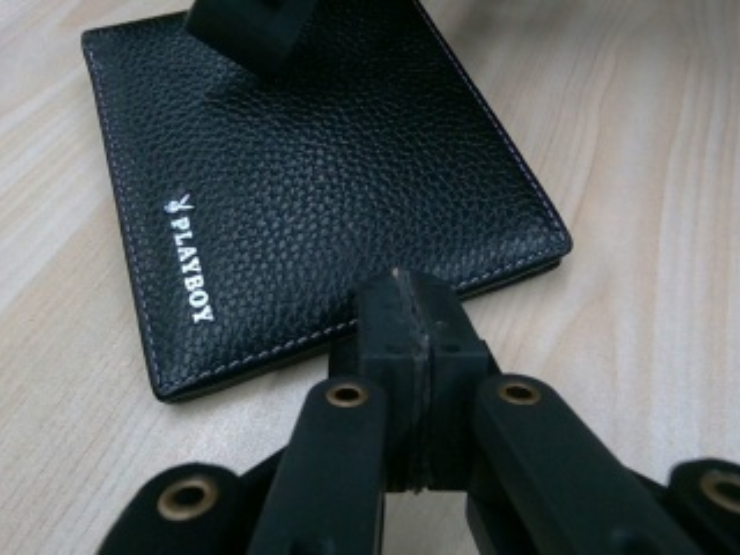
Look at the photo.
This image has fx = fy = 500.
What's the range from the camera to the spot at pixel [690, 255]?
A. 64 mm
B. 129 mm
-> B. 129 mm
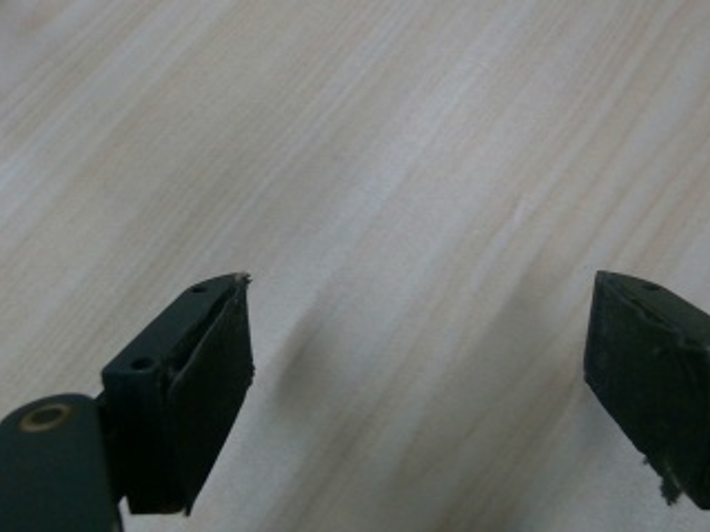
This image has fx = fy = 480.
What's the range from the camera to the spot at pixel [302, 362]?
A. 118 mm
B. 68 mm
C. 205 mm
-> A. 118 mm
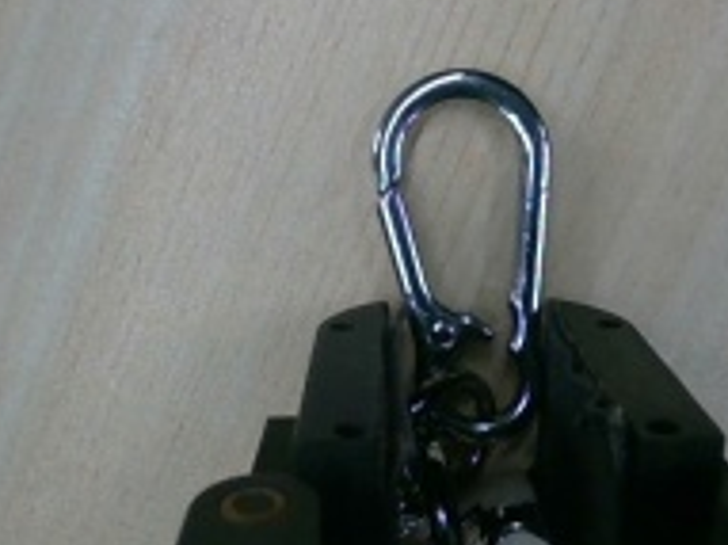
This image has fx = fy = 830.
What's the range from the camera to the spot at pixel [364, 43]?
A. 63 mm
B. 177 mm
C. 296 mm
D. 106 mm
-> D. 106 mm
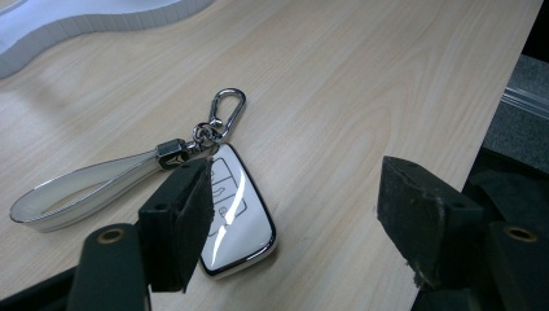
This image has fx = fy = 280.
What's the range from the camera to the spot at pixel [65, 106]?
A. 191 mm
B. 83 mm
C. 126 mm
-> A. 191 mm
